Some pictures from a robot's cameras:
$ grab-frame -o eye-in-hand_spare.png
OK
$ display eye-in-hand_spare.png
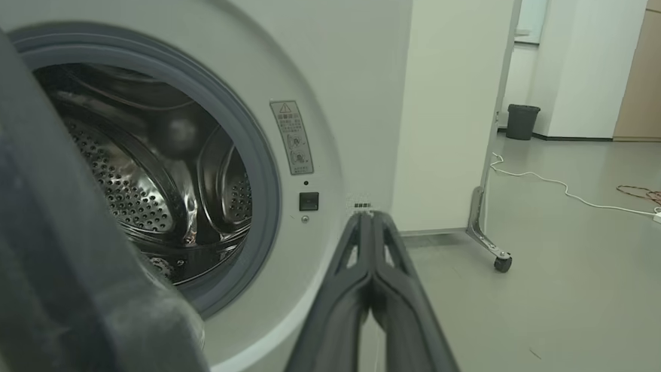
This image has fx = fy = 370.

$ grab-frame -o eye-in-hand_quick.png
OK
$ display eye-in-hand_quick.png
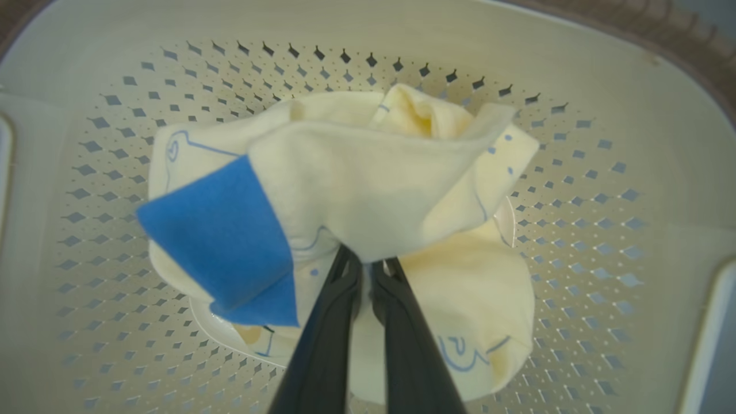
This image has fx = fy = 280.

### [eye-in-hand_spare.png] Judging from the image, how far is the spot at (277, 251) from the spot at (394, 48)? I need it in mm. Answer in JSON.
{"value_mm": 250}

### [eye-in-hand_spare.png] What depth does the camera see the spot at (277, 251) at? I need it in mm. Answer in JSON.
{"value_mm": 425}

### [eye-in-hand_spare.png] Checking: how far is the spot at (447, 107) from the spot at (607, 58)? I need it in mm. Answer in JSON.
{"value_mm": 2962}

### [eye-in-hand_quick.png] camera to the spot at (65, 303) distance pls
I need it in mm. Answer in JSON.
{"value_mm": 146}

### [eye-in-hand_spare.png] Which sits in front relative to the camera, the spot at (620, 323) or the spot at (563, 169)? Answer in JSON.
{"value": "spot at (620, 323)"}

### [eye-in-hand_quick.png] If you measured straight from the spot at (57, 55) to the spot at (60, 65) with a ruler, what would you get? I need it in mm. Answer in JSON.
{"value_mm": 5}

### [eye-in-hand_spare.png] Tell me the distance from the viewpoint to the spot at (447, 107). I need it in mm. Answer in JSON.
{"value_mm": 1082}

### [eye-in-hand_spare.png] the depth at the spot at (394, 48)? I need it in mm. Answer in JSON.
{"value_mm": 347}

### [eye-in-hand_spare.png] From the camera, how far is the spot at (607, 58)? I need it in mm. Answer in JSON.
{"value_mm": 2980}

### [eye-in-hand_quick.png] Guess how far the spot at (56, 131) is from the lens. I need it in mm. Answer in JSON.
{"value_mm": 129}

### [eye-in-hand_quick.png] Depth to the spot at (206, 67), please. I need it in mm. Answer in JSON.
{"value_mm": 143}

